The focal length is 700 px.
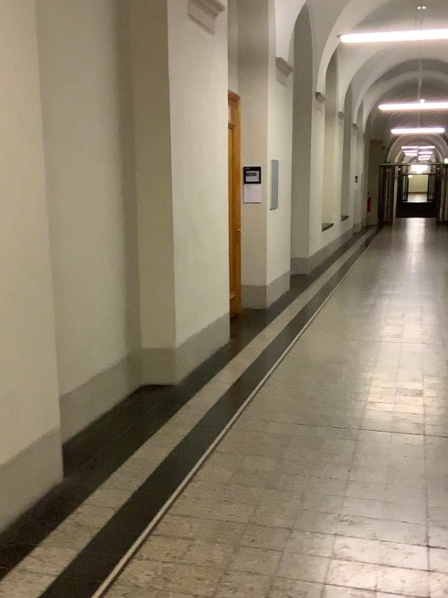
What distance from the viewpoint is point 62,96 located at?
4167 mm

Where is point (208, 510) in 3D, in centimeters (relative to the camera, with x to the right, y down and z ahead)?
(-8, 102, 336)

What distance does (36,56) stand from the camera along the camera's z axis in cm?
335

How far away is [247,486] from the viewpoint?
142 inches

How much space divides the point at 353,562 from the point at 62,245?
2412mm

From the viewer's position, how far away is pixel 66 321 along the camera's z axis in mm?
4239

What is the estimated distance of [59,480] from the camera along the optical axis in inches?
146

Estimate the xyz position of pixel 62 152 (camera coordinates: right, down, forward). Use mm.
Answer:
(-939, -851, 4146)

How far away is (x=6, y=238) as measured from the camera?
3155 mm

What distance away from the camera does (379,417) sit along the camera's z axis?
4620 millimetres

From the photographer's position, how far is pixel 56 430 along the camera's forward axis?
3759 millimetres

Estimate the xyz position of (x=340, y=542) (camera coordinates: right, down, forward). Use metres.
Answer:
(0.51, 1.06, 3.02)

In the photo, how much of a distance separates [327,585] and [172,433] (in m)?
1.80

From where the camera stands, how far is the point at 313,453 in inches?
159
